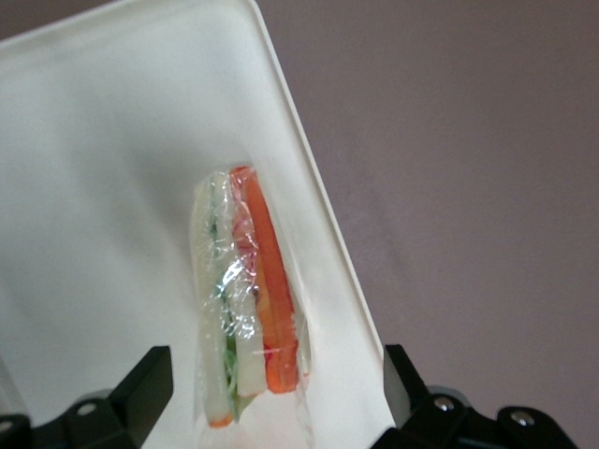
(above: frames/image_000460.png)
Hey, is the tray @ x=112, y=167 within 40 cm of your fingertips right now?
yes

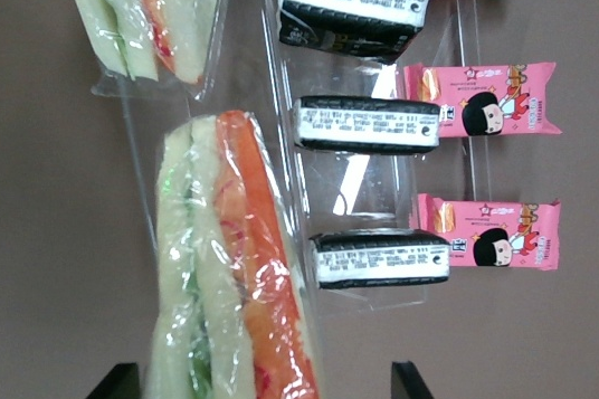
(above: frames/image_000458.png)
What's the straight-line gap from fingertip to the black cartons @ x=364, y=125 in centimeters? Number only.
12.7

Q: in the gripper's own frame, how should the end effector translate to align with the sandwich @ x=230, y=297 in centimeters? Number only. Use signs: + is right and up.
-1.2, +2.8

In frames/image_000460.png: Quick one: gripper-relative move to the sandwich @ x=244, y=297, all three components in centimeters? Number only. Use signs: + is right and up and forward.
-2.1, +1.0, +3.6

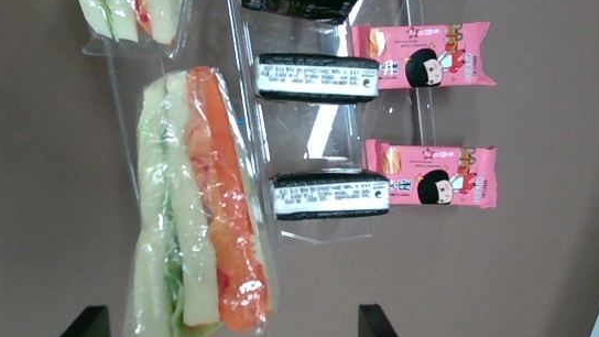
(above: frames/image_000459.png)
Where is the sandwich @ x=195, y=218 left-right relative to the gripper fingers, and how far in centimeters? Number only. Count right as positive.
-1.9

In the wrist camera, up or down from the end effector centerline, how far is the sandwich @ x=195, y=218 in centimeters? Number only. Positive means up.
+2.8

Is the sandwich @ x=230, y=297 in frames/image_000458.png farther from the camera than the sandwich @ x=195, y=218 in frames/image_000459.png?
no

